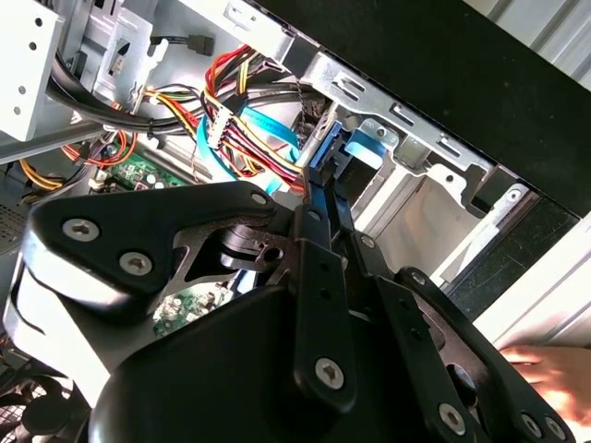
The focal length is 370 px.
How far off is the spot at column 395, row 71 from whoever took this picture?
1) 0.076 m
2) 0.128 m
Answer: 2
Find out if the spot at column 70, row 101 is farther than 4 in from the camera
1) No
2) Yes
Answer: 2
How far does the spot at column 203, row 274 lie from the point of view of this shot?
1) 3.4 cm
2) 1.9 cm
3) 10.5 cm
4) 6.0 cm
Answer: 3
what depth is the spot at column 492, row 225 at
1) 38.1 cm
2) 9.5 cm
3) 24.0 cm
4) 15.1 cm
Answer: 4
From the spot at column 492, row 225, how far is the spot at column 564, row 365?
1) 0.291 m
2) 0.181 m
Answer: 1
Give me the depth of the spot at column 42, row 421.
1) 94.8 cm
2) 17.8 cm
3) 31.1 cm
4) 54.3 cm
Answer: 3
